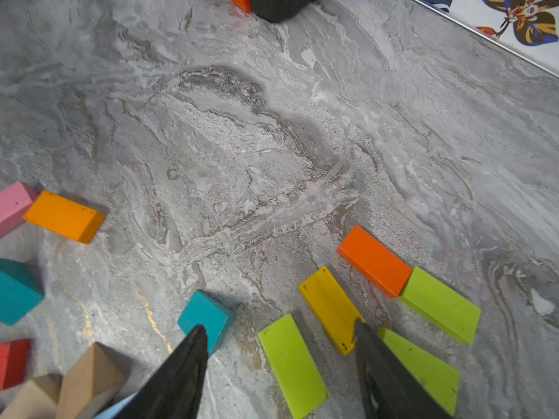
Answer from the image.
Seen from the wrist camera, the pink block at 19,198 is offset from the fingertips by 0.24 m to the left.
You point straight at the lime-green block at 292,362 after moving 0.01 m to the right and 0.09 m down.
Relative to the jaws, the side-to-side position of the yellow wooden block at 334,309 is 0.04 m to the right.
From the end effector fingertips to the orange block at 362,250 it is 0.14 m.
